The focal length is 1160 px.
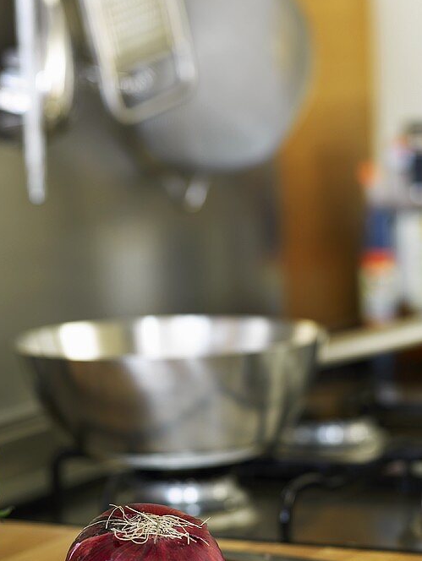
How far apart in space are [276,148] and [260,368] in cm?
50

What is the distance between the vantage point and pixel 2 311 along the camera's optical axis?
3.60 ft

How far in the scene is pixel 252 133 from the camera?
126cm

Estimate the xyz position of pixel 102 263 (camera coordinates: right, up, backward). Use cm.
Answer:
(-11, 2, -123)

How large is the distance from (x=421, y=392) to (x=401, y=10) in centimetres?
63

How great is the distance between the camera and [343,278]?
169 cm

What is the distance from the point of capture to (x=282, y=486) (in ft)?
3.41

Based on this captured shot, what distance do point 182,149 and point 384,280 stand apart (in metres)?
0.44

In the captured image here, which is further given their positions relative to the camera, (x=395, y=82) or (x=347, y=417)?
(x=395, y=82)

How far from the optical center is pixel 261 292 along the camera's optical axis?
1.49 metres

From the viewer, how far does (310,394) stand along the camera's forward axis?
4.65 ft

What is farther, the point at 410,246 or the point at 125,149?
the point at 410,246

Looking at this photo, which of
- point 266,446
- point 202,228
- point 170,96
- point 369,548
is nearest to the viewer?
point 369,548

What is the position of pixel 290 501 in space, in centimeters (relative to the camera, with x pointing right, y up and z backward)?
(6, -16, -85)

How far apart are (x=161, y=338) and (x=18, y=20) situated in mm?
317

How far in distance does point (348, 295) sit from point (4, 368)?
2.36 ft

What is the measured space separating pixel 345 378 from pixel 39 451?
58 centimetres

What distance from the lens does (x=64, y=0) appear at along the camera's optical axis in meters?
1.18

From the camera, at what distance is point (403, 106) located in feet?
5.86

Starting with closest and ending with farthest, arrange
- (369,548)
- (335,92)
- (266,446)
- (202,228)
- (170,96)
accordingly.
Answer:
1. (369,548)
2. (266,446)
3. (170,96)
4. (202,228)
5. (335,92)

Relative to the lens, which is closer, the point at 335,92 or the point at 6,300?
the point at 6,300

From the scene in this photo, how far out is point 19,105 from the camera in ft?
3.48

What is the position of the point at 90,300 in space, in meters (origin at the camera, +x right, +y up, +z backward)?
(-0.13, -0.02, -1.21)
